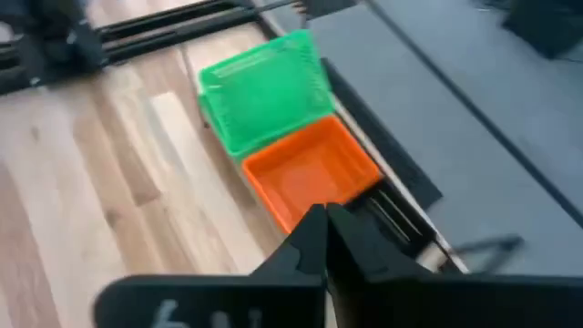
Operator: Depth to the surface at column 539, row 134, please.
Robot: I'd estimate 192.7 cm.
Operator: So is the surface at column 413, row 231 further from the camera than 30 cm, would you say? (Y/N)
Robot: Y.
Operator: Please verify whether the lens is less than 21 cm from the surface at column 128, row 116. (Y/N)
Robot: N.
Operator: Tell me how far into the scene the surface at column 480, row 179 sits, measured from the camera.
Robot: 168.7 cm, roughly.
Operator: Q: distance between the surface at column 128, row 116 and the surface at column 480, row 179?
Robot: I'd say 181.6 cm.
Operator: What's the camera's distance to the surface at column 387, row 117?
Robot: About 177.1 cm.
